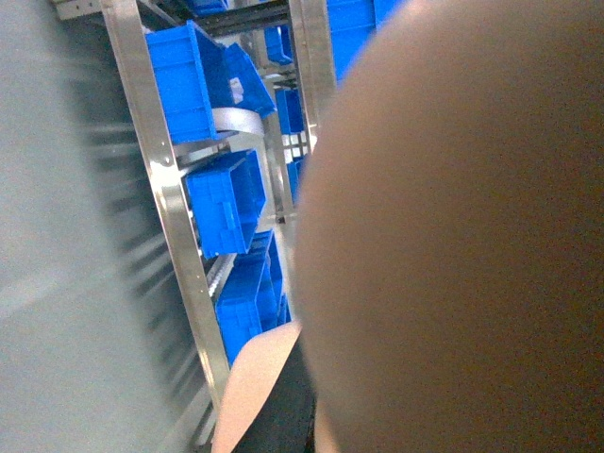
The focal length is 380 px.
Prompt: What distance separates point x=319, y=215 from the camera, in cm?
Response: 6.3 cm

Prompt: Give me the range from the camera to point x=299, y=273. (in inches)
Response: 2.7 in

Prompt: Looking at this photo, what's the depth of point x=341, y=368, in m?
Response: 0.062 m

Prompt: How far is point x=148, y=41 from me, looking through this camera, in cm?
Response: 114.8 cm

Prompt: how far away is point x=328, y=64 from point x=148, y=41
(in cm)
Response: 56.0 cm

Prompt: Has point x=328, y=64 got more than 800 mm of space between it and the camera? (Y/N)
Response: Y

